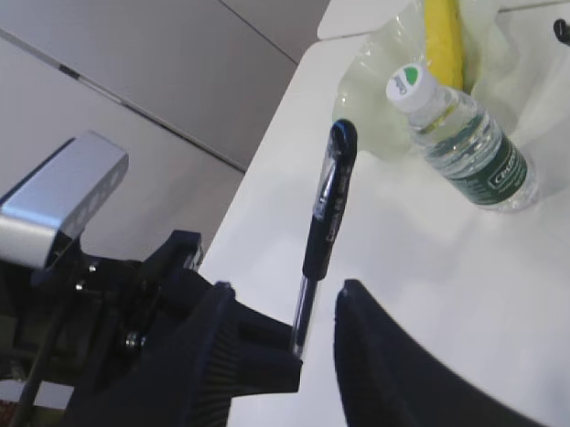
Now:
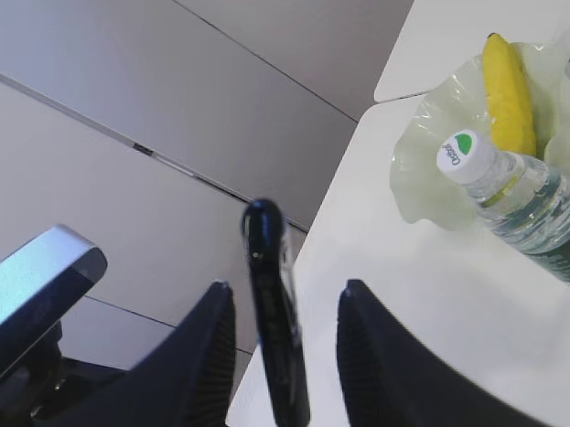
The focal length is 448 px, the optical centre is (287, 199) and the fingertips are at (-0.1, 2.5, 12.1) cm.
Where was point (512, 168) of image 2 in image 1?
[448, 101]
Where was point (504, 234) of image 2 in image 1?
[434, 160]
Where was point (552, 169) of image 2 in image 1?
[479, 104]
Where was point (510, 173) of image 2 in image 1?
[445, 105]
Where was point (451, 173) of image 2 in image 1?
[398, 102]
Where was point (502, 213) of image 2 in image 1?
[435, 141]
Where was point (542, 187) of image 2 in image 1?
[470, 119]
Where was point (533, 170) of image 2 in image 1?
[464, 104]
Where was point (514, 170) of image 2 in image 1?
[449, 103]
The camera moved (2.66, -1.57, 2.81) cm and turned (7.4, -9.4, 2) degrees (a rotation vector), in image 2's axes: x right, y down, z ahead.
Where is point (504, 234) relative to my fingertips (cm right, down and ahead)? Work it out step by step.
In image 1: (434, 160)
Lens distortion: small
Without the rotation = (434, 160) rotated by (-7.4, 9.4, -2) degrees = (520, 211)
Parallax in y = 211 - 234 = -23 px
Pixels from centre = 211 - 199 = 12 px
Depth = (focal length * move down - pixels from centre * move ahead) / parallax = (448 * (-1.57) - 12 * 2.81) / (-23) = (-703.36 - 33.72) / (-23) = -737.08 / (-23) = 32.0 cm
Right of the camera = (x - centre x) * depth / focal length = (504 - 287) * 32.0 / 448 = 15.5 cm
Down from the camera = (y - centre y) * depth / focal length = (234 - 199) * 32.0 / 448 = 2.5 cm
Offset = (right, down, depth) - fingertips = (15.5, 2.5, 32.0) - (-0.1, 2.5, 12.1) = (15.6, 0.0, 19.9) cm
Between the fingers? no
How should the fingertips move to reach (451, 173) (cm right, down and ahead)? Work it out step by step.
In image 1: (398, 102)
Lens distortion: small
Without the rotation = (398, 102) rotated by (-7.4, 9.4, -2) degrees = (474, 152)
Parallax in x = 474 - 451 = 23 px
Pixels from centre = 474 - 287 = 187 px
Depth = (focal length * move right - pixels from centre * move ahead) / parallax = (448 * 2.66 - 187 * 2.81) / 23 = (1191.68 - 525.47) / 23 = 666.21 / 23 = 29.0 cm
Right of the camera = (x - centre x) * depth / focal length = (451 - 287) * 29.0 / 448 = 10.6 cm
Down from the camera = (y - centre y) * depth / focal length = (173 - 199) * 29.0 / 448 = -1.7 cm
Offset = (right, down, depth) - fingertips = (10.6, -1.7, 29.0) - (-0.1, 2.5, 12.1) = (10.7, -4.2, 16.9) cm
Between the fingers? no
